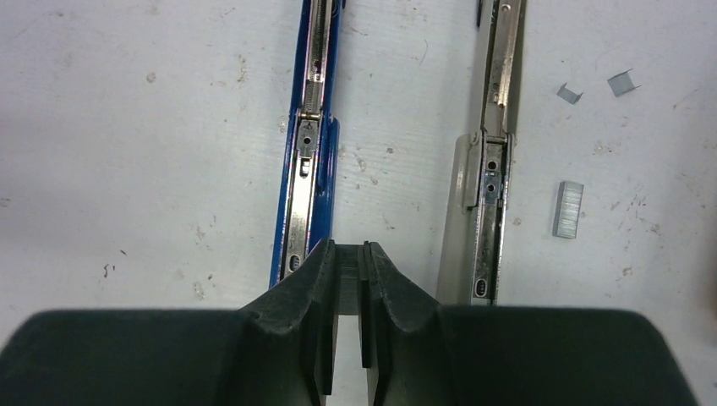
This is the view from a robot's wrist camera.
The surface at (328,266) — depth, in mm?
113mm.
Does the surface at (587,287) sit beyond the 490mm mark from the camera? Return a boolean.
False
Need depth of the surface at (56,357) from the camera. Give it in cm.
3.0cm.
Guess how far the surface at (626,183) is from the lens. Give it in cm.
23.8cm.
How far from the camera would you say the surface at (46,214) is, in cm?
24.0cm.
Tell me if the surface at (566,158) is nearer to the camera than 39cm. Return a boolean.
True
